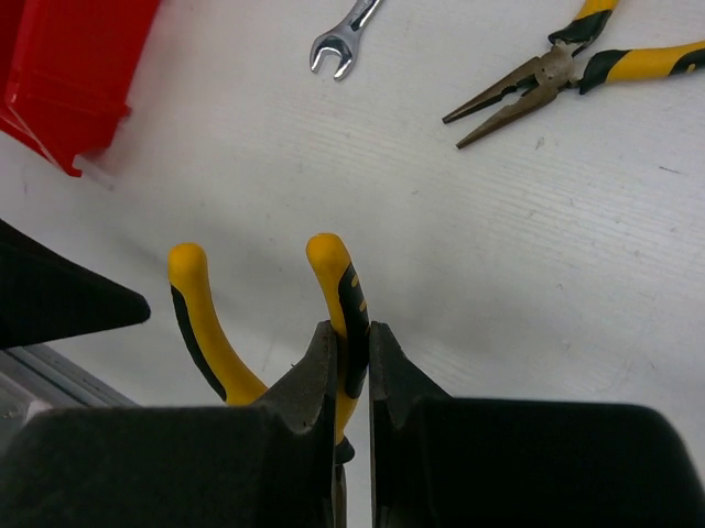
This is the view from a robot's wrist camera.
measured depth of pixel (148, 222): 318 mm
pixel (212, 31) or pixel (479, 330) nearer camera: pixel (479, 330)
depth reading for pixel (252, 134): 288 mm
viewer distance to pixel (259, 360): 291 mm
